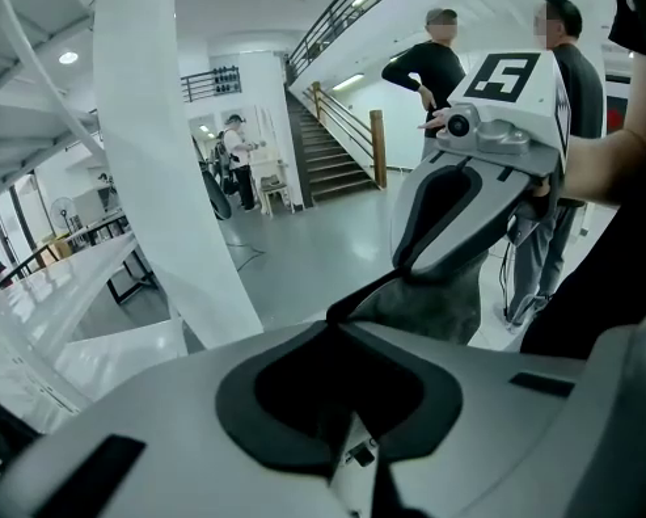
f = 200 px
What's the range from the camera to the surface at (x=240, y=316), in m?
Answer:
0.742 m
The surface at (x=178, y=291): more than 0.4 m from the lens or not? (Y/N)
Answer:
Y
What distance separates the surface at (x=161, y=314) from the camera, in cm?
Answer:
131.6 cm
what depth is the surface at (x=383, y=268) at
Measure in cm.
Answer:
150.7 cm
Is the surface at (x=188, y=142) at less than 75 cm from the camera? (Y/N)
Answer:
Y
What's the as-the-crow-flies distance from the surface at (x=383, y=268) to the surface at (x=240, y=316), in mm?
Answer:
1105 mm
